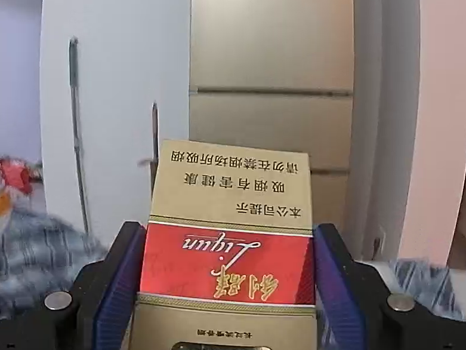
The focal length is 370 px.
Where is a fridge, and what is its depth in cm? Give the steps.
Position in the image: (271, 12)
Endpoints: (191, 41), (352, 44)
Size in the image = √((352 - 191)² + (44 - 41)²) = 161 px
Actual size ≈ 51.1 cm
Depth = focal length · actual size / size in the image = 370 · 51.1 / 161 = 117.4 cm
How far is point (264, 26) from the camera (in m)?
1.102
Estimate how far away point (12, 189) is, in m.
2.661
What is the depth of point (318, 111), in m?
1.120
